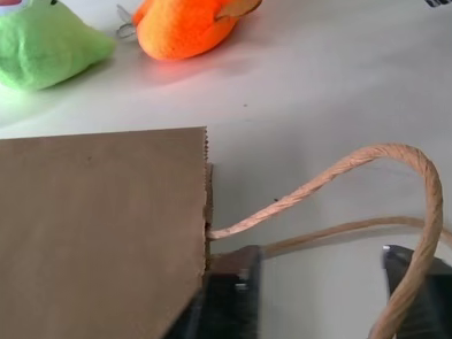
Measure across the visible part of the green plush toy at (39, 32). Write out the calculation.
True size ≈ 6.4 cm
Opposite edges: (3, 84), (60, 4)
Apparent size = √((60 - 3)² + (84 - 4)²) = 98 px
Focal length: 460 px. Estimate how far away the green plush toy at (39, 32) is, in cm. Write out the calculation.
Depth = focal length · true size / apparent size = 460 · 6.4 / 98 = 30.0 cm
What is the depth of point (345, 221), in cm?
17.6
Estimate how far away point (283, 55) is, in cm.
26.9
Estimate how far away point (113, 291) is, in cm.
15.6
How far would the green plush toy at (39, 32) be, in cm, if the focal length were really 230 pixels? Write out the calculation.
Depth = focal length · true size / apparent size = 230 · 6.4 / 98 = 15.0 cm
